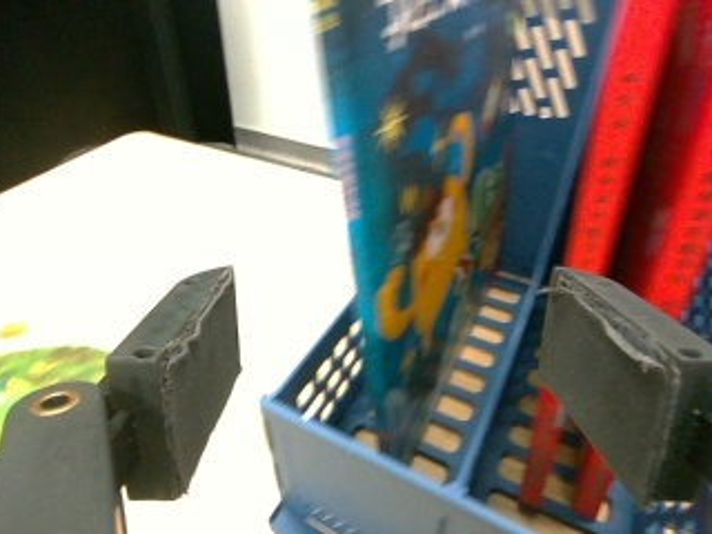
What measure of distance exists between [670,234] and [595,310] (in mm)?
86

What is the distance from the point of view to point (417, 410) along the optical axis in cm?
26.0

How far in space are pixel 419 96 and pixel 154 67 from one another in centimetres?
155.7

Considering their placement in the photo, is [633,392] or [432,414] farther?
[432,414]

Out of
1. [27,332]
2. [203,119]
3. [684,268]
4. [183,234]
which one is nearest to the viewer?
[684,268]

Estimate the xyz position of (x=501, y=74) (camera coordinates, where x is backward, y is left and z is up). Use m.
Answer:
(-0.285, -0.086, 0.114)

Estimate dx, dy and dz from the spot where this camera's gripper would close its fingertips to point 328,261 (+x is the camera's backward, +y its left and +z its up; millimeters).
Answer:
(-311, 32, 11)

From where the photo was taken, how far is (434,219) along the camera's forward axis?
22.5 centimetres

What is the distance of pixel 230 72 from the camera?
179.0 centimetres

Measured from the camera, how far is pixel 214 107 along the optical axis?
5.216ft

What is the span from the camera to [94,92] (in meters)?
1.524

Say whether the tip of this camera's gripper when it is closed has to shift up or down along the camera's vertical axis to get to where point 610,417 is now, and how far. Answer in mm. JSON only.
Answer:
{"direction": "down", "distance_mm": 18}

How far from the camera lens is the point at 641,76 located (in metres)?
0.124

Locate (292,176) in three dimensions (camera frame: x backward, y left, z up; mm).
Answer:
(-542, 71, 101)

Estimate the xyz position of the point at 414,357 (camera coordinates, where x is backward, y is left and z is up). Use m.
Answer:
(-0.239, -0.029, -0.044)

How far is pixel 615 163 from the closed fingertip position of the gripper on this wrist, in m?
0.080

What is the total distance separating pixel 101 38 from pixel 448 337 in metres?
1.613

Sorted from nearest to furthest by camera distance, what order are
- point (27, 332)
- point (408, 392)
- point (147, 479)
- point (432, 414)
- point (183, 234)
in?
point (147, 479), point (408, 392), point (432, 414), point (27, 332), point (183, 234)

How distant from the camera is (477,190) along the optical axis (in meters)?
0.284

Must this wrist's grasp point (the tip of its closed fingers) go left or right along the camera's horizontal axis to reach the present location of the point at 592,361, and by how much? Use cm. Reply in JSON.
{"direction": "right", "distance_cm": 3.3}

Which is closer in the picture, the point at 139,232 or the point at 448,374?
the point at 448,374

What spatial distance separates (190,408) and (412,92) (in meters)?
0.139

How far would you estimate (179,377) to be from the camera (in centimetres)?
6.9

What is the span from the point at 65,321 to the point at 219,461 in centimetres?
18.2

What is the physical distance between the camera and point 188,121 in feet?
5.256

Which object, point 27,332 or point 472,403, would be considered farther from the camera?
point 27,332

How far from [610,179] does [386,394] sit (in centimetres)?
12.5
